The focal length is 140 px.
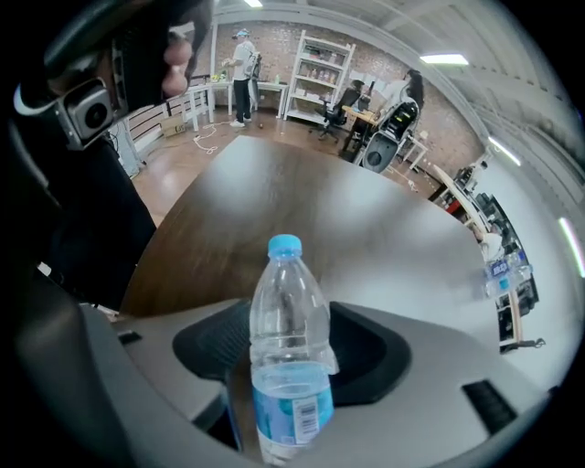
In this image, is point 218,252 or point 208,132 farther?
point 208,132

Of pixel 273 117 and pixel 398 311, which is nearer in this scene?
pixel 398 311

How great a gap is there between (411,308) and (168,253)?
14.55 inches

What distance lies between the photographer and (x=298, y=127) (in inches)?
104.25

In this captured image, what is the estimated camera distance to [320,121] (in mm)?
2693

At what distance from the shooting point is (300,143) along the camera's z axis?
223.4 centimetres

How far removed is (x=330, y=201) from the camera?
0.244 metres

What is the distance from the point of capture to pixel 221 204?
7.70 inches

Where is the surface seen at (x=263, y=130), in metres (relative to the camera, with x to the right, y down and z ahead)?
(-0.558, -2.005, 2.320)

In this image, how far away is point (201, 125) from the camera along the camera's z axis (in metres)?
2.093

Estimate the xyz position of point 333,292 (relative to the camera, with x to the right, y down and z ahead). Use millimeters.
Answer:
(52, 77, 162)

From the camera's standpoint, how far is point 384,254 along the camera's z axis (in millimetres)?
209

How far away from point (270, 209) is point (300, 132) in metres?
3.059

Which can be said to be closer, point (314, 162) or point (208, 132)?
point (314, 162)

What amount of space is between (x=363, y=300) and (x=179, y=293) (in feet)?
0.755

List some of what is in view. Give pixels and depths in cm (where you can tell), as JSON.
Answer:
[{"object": "water bottle", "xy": [290, 401]}, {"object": "bench", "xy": [365, 219], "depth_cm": 23.9}]

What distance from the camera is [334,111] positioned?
2.019 metres

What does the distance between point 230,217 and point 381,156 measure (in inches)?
70.11
